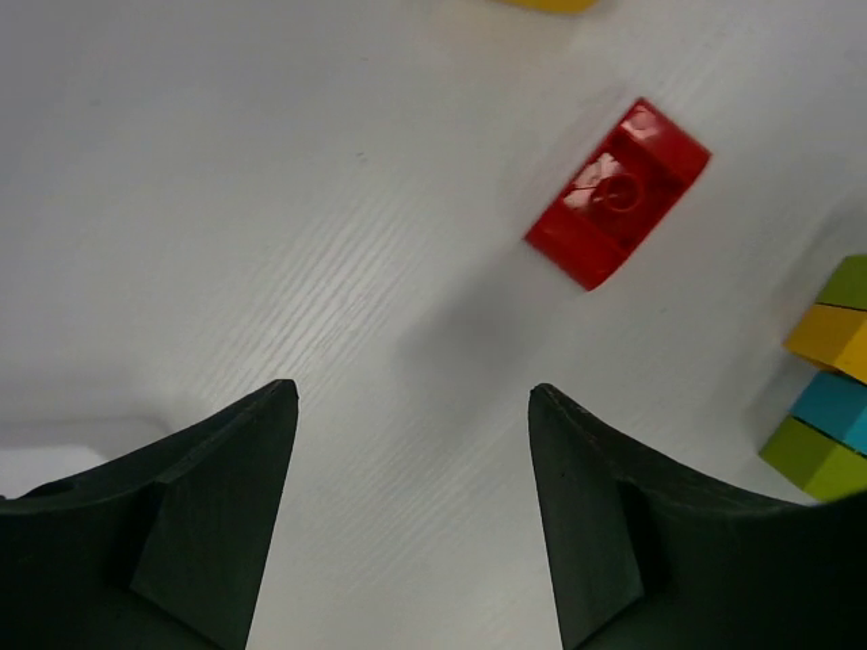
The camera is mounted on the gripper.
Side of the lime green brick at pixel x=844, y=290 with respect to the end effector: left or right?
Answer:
Right.
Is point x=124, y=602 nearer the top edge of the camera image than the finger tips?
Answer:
No.
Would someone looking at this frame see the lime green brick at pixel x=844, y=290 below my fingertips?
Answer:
No.
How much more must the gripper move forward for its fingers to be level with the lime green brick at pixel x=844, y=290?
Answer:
~0.042 m.
